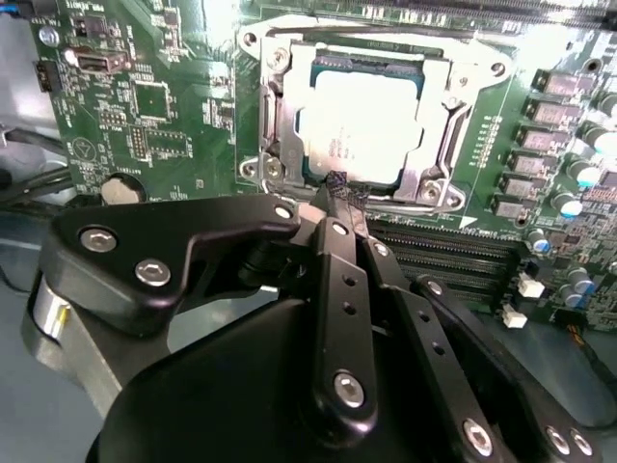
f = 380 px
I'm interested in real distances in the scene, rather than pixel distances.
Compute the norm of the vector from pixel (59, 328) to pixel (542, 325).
216 mm
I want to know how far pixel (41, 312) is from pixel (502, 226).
174 mm
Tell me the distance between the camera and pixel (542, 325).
200 mm
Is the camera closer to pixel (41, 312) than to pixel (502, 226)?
yes
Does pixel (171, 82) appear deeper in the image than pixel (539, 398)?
yes
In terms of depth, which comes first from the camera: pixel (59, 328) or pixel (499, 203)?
pixel (59, 328)
